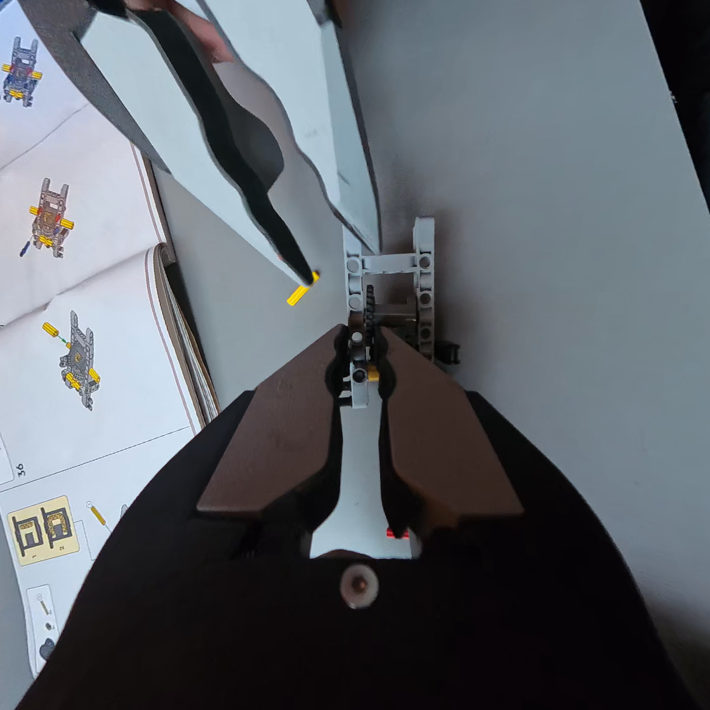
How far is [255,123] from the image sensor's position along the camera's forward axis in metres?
0.149

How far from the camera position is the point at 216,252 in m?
0.210

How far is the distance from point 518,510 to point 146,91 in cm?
16.1

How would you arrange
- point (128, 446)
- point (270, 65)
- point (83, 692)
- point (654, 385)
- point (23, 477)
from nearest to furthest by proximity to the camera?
point (83, 692) → point (270, 65) → point (654, 385) → point (128, 446) → point (23, 477)

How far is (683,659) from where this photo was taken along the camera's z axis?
129 mm

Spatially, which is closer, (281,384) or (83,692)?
(83,692)

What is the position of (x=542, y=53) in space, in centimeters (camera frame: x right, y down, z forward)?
(9.2, -14.8, 16.0)

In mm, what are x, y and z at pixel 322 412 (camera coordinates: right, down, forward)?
(-9, 16, 88)

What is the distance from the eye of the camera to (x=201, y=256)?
21.3 centimetres

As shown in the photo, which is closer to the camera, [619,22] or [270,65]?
[270,65]

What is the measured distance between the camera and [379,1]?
0.187 metres

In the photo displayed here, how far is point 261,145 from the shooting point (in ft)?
0.491

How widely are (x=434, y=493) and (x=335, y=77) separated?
0.113 m

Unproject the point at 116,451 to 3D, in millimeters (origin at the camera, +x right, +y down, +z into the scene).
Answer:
(-157, 65, 217)

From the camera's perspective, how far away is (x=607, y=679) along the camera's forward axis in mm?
40

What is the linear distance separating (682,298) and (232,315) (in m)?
0.228

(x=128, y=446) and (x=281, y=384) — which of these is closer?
(x=281, y=384)

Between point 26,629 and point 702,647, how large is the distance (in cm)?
40.1

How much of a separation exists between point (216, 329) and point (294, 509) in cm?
16.6

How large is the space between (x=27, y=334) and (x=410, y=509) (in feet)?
0.976

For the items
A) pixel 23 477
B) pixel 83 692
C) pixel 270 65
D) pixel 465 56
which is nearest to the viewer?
pixel 83 692

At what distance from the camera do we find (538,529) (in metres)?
0.060

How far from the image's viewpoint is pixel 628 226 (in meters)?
0.145
